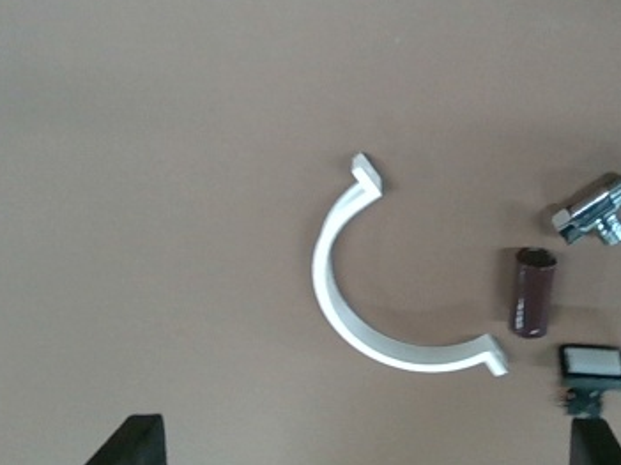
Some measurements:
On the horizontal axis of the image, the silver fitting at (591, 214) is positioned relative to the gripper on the right.
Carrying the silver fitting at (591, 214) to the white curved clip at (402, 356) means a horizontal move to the left in the frame.
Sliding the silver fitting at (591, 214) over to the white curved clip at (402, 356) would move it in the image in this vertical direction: down.
